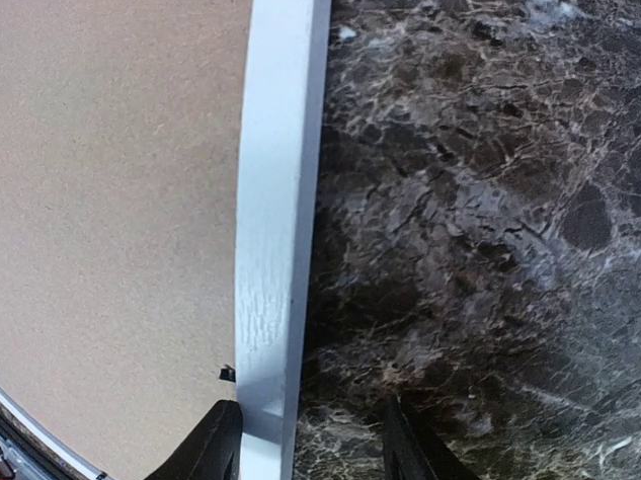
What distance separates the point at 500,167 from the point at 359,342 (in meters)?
0.06

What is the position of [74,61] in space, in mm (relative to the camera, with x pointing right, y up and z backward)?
(-98, 72, -102)

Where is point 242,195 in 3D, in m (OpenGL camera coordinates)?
(-0.020, 0.011, -0.086)

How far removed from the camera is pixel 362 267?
9.1 cm

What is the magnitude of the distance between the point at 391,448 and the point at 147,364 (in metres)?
0.09

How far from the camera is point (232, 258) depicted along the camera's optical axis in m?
0.10

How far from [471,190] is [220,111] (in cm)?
7.0

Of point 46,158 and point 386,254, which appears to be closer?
point 386,254

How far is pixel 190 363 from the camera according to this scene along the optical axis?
0.11m

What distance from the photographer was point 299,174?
0.267 feet

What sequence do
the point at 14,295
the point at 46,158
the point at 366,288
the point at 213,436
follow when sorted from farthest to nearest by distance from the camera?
the point at 14,295 → the point at 46,158 → the point at 366,288 → the point at 213,436

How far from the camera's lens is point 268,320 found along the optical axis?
0.295ft

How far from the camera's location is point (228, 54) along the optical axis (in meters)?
0.09

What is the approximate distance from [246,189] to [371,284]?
0.04 meters

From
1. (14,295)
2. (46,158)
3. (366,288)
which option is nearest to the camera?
(366,288)

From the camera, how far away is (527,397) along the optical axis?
85mm

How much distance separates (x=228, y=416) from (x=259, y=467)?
1.54 inches

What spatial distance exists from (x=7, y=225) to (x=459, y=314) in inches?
8.26

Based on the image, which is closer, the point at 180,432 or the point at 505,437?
the point at 505,437

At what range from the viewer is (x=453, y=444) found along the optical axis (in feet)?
0.31

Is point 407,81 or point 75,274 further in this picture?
point 75,274

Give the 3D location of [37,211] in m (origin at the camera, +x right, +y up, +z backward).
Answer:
(-0.128, 0.013, -0.121)

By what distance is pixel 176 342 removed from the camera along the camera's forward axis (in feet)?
0.36
